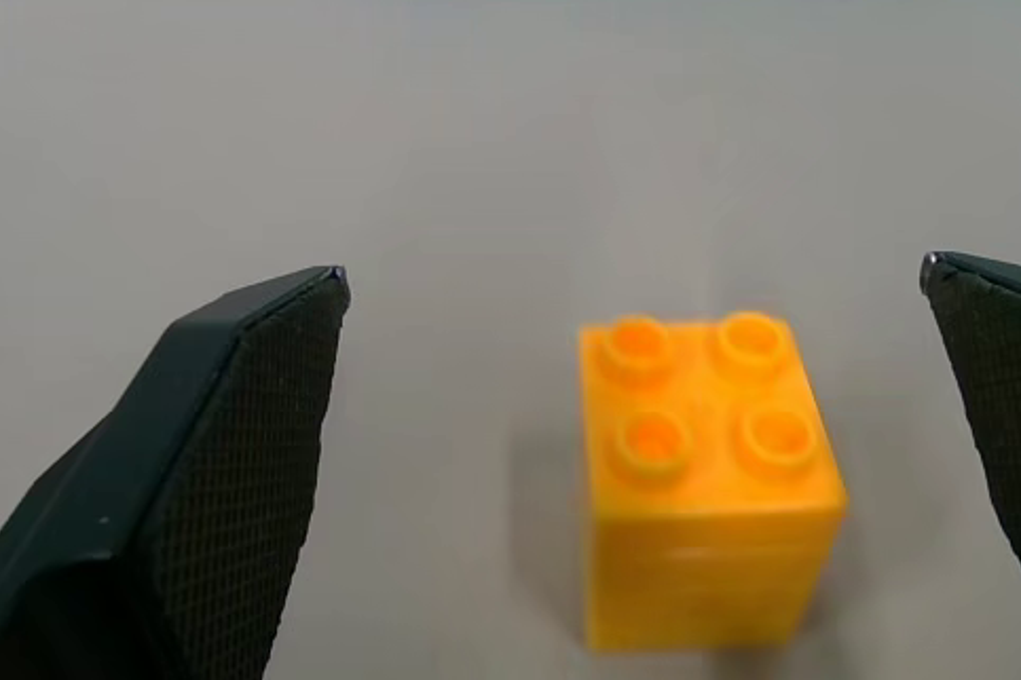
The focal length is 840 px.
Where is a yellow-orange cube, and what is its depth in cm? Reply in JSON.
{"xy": [704, 476], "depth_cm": 10.3}
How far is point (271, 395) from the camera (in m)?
0.076
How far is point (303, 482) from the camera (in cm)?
8.4
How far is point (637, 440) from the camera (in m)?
0.106
